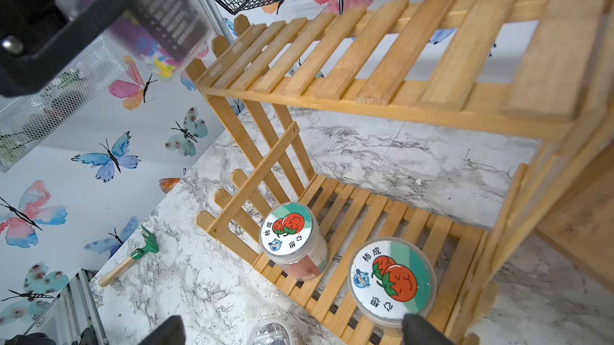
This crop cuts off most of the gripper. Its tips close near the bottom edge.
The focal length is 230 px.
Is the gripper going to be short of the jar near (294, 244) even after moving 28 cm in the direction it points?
no
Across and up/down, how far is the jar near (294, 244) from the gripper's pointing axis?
It's 0.6 cm right and 9.4 cm down.
